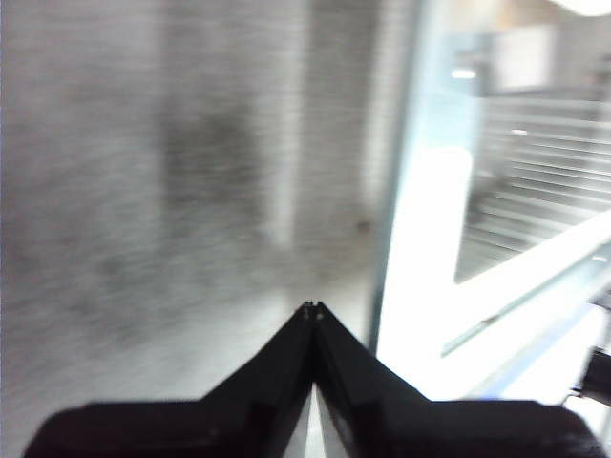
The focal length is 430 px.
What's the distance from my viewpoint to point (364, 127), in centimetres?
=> It's roughly 14.7 centimetres from the lens.
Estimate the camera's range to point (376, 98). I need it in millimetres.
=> About 148 millimetres from the camera.
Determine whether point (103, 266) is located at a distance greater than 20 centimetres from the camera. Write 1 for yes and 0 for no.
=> 0
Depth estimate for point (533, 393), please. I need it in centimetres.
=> Maybe 42.8 centimetres.
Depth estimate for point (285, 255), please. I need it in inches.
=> Roughly 5.5 inches from the viewpoint.
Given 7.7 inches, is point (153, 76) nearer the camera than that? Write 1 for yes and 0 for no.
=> 1
